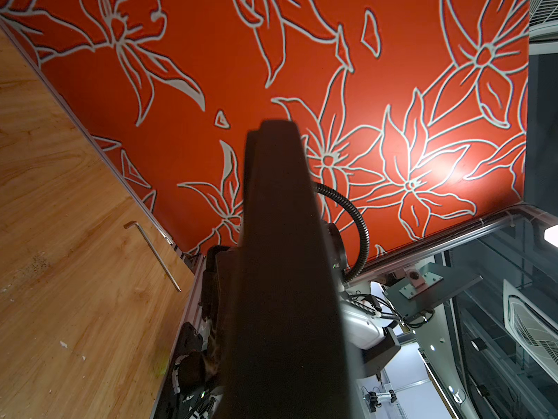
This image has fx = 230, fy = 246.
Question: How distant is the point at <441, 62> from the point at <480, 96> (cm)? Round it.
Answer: 13 cm

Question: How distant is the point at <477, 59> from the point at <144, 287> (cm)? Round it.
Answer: 85 cm

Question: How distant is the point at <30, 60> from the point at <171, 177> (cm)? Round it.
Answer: 35 cm

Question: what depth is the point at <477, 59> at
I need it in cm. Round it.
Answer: 54 cm

